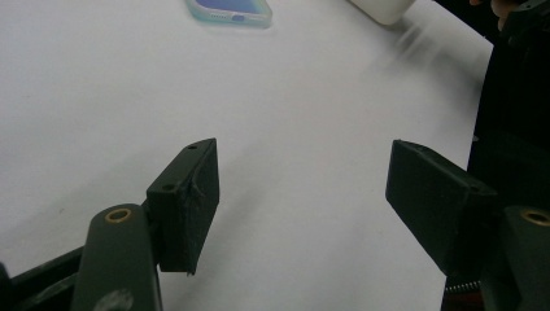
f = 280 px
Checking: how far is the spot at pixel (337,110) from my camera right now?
about 23.1 centimetres
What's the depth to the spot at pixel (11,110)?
about 13.8 centimetres
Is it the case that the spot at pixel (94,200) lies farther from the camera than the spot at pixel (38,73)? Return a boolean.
false
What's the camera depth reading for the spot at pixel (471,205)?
about 7.1 centimetres
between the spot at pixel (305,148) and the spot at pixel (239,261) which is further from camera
the spot at pixel (305,148)
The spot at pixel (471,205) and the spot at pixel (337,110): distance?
about 16.8 centimetres
